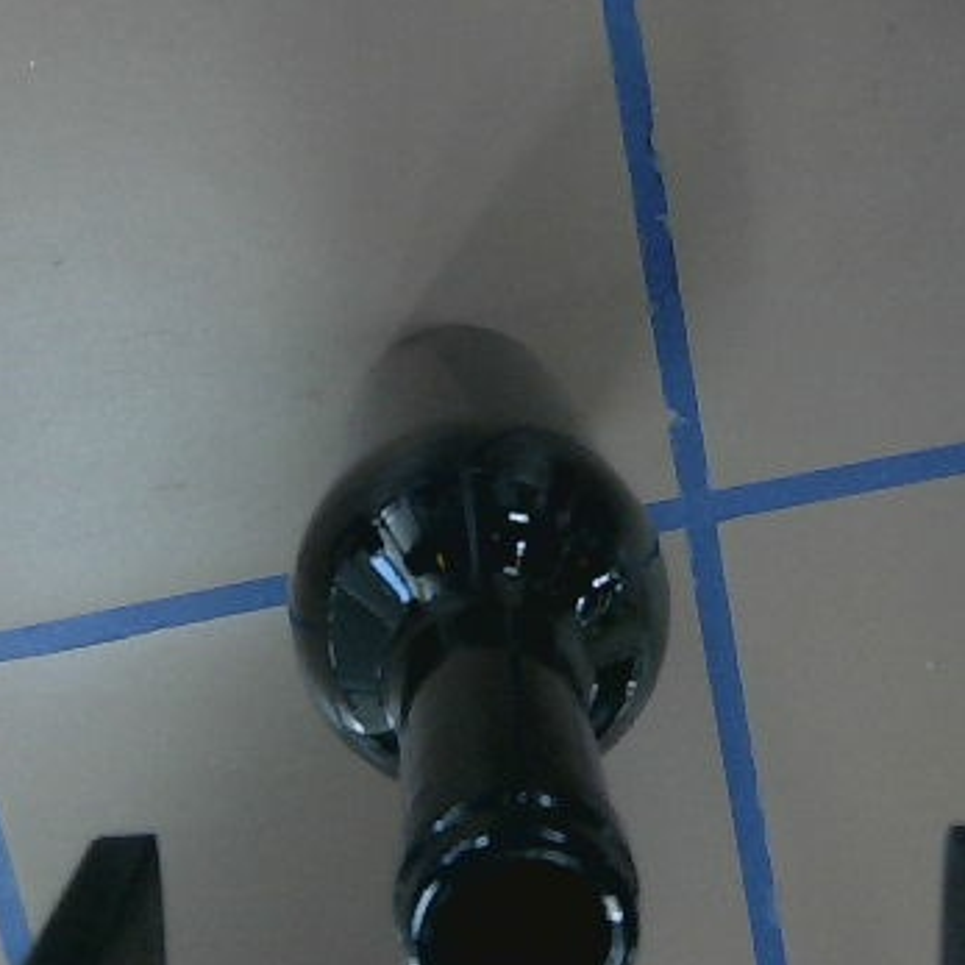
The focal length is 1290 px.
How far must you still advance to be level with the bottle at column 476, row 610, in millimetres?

55

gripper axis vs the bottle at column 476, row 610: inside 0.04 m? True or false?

True.

